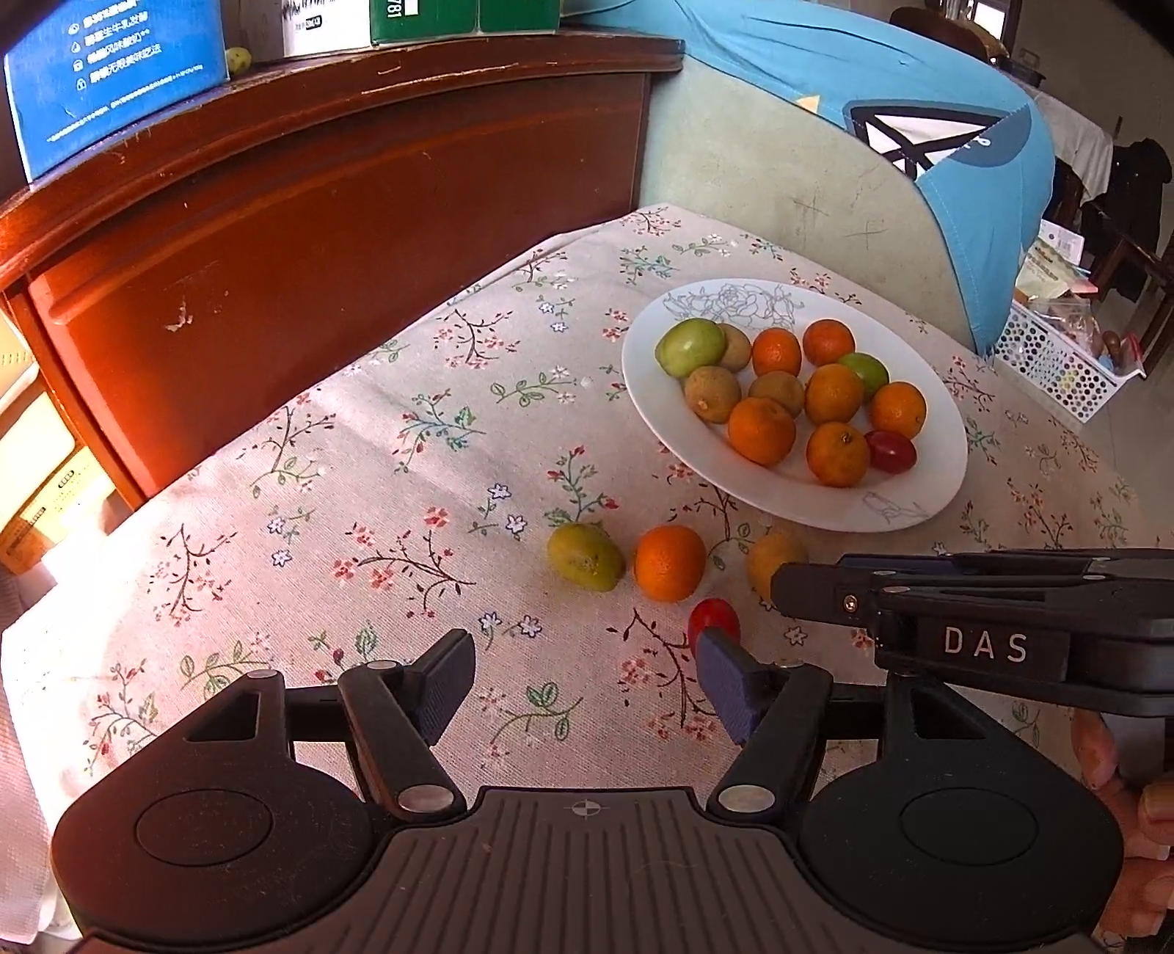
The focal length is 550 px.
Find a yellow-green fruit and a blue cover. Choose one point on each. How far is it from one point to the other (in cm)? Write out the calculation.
Yellow-green fruit: pixel (580, 551), depth ≈ 20.1 cm
Blue cover: pixel (931, 107), depth ≈ 23.7 cm
Difference across the image ≈ 36.7 cm
Depth difference = 23.7 − 20.1 = 3.6 cm
Total distance = √(difference across the image² + depth difference²) = √(36.7² + 3.6²) = 36.9 cm
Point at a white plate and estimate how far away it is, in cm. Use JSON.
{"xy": [886, 501], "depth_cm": 23.1}
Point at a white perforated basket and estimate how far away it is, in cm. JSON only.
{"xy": [1033, 349], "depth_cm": 88.5}
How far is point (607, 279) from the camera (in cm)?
34.2
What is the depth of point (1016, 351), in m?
0.93
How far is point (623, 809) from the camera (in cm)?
6.0
